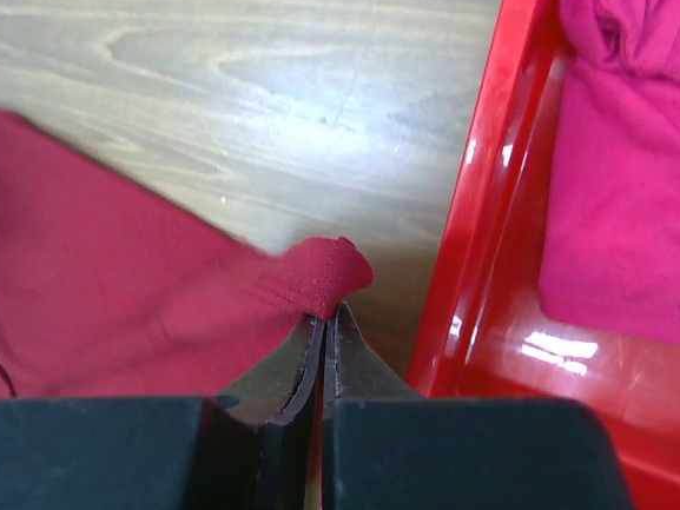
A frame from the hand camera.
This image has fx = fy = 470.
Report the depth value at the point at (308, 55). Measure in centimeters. About 29.6cm
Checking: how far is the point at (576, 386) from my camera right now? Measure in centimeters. About 26.2cm
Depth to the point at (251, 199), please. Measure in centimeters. About 33.1cm
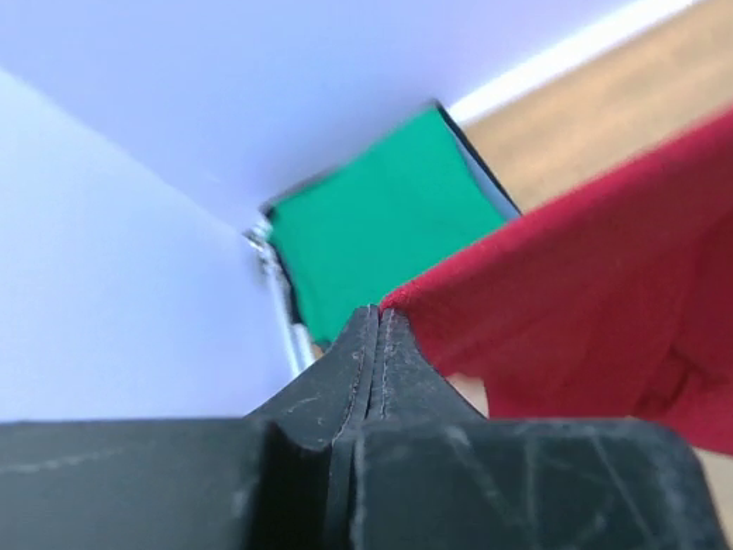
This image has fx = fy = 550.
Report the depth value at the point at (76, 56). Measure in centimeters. About 48.7cm
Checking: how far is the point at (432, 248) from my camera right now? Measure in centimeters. About 55.3cm
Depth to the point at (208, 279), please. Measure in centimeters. About 62.2cm
